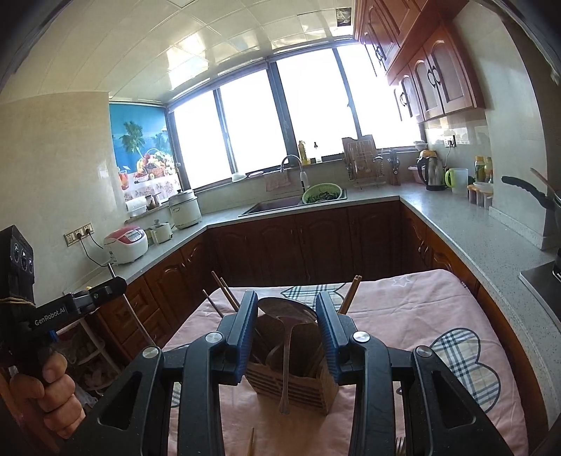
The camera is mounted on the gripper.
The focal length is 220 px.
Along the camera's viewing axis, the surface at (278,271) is 164 cm out.
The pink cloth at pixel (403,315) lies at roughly 39 cm from the camera.
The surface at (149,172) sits 178 cm from the camera.
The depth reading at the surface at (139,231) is 117 cm.
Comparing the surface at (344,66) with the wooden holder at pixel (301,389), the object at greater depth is the surface at (344,66).
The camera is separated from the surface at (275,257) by 160 cm.
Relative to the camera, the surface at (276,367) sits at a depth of 25 cm.
